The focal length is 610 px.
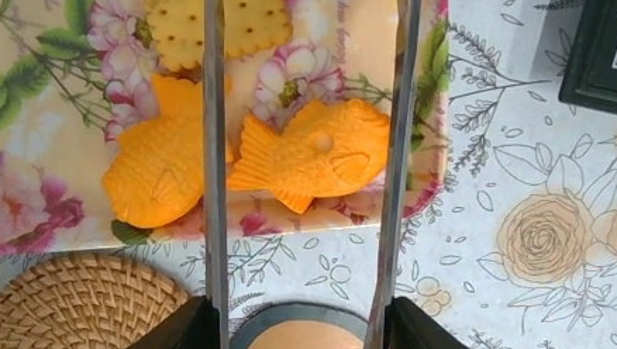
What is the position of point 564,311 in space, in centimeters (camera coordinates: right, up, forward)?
(10.9, -5.9, 25.2)

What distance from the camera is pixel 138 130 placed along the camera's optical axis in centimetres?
21.9

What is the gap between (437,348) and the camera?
0.340ft

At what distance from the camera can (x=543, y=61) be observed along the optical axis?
0.23m

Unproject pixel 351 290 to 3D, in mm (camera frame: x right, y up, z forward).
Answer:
(18, -48, 247)

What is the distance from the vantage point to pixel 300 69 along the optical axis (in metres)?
0.23

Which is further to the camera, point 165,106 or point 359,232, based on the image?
point 359,232

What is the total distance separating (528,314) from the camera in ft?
0.83

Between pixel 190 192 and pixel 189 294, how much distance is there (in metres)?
0.05

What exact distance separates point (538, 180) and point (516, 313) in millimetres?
57

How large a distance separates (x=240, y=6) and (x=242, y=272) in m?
0.10

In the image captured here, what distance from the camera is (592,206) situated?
244 millimetres

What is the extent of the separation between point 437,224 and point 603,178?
0.07 metres

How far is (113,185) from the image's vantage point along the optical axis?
216mm

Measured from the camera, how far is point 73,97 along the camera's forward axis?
0.23 m

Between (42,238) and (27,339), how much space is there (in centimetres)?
4.6

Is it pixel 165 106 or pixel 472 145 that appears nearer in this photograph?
pixel 165 106

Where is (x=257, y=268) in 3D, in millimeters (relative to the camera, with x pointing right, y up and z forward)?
(-21, -38, 243)

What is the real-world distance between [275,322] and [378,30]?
0.401ft

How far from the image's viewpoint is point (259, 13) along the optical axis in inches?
8.46
